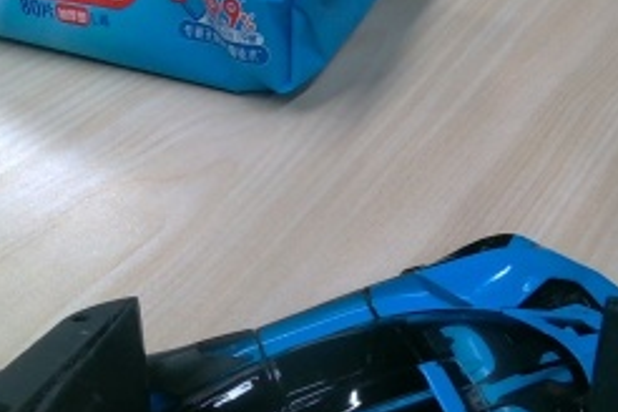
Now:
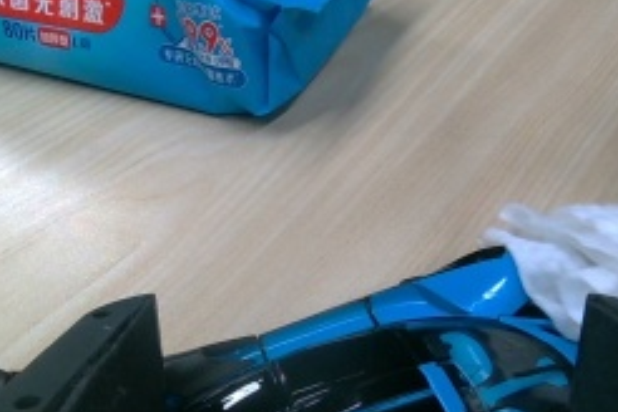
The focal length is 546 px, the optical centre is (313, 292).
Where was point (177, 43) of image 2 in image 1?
[197, 19]
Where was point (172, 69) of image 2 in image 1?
[193, 45]
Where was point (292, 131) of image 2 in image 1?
[316, 109]
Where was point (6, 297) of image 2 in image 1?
[33, 280]
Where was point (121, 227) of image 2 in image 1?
[145, 208]
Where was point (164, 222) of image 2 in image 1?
[188, 203]
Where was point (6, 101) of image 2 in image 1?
[25, 80]
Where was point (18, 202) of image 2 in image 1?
[41, 183]
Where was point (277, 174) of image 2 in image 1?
[301, 153]
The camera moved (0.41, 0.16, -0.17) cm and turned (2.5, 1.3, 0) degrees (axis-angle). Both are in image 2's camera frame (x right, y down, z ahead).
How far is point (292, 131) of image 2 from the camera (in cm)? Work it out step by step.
Match in image 1: (316, 109)
Lens distortion: small
With the camera's turn undone = (316, 109) rotated by (-2.5, -1.3, 0) degrees = (304, 135)
Parallax in x = 304 − 292 = 12 px
Pixels from centre = 304 − 313 = -9 px
Depth = (focal length × move right − pixels from centre × move ahead) ÷ parallax = (546 × 0.41 − (-9) × (-0.17)) ÷ 12 = (223.86 − 1.53) ÷ 12 = 222.33 ÷ 12 = 18.5 cm
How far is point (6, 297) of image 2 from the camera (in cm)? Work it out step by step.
Match in image 1: (33, 280)
Lens distortion: small
With the camera's turn undone = (33, 280) rotated by (-2.5, -1.3, 0) degrees = (17, 304)
Parallax in x = 17 − 6 = 11 px
Pixels from centre = 17 − 313 = -296 px
Depth = (focal length × move right − pixels from centre × move ahead) ÷ parallax = (546 × 0.41 − (-296) × (-0.17)) ÷ 11 = (223.86 − 50.32) ÷ 11 = 173.54 ÷ 11 = 15.8 cm
